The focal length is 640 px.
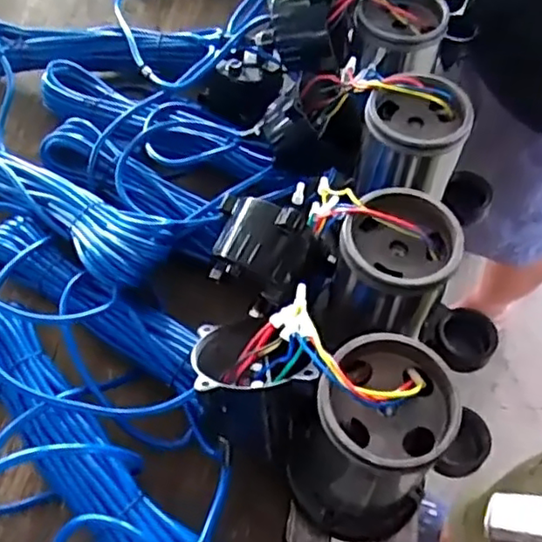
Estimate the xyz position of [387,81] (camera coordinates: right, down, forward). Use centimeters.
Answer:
(10.4, -16.9, 57.0)

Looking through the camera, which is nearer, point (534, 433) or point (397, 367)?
point (397, 367)

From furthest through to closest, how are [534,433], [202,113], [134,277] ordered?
[534,433] → [202,113] → [134,277]

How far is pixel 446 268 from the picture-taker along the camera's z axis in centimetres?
47.5

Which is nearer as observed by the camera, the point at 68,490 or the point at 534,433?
the point at 68,490

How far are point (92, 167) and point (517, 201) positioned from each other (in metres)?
0.689

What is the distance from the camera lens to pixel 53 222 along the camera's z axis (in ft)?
2.142

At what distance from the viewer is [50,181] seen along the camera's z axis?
66.7cm

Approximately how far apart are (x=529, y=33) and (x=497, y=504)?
67.7cm

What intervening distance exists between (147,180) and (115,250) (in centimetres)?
12.7

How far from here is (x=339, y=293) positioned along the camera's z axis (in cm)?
62.6

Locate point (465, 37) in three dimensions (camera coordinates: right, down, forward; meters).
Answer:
(0.251, -0.302, 0.831)

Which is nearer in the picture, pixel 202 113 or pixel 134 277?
pixel 134 277

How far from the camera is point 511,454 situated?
1.437 meters

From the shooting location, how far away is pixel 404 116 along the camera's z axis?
0.584 metres

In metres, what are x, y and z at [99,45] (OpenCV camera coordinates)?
(-0.219, -0.288, 0.802)

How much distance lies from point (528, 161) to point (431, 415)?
64.7cm

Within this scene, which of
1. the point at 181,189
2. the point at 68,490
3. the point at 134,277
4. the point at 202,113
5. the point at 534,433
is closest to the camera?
the point at 68,490

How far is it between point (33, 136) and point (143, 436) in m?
0.427

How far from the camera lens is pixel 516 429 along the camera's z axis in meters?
1.463

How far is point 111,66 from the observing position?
0.804 meters

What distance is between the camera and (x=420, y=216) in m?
0.511

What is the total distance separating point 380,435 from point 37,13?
81.5 centimetres
